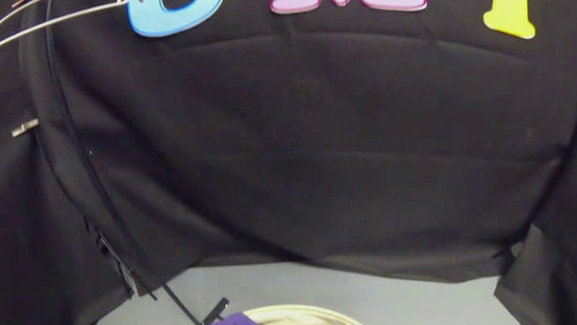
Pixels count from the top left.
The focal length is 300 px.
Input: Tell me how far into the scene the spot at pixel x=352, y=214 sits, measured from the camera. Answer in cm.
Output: 84.8 cm
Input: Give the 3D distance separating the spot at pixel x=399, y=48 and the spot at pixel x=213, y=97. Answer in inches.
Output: 18.4 in
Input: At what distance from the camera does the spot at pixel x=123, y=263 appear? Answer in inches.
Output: 39.9 in
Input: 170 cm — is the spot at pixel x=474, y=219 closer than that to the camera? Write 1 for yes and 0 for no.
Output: 1
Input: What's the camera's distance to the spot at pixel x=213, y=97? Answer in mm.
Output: 737 mm
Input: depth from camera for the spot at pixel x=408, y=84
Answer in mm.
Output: 651 mm
